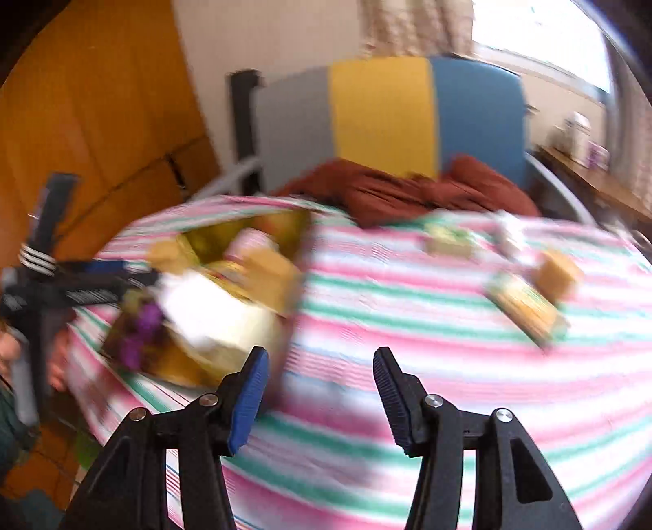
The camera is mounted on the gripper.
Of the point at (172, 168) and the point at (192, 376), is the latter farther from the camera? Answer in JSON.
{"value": false}
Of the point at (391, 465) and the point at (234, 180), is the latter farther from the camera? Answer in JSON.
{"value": true}
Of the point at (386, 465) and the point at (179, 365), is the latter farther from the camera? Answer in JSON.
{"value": true}
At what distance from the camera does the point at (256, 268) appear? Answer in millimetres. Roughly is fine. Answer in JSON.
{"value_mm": 265}
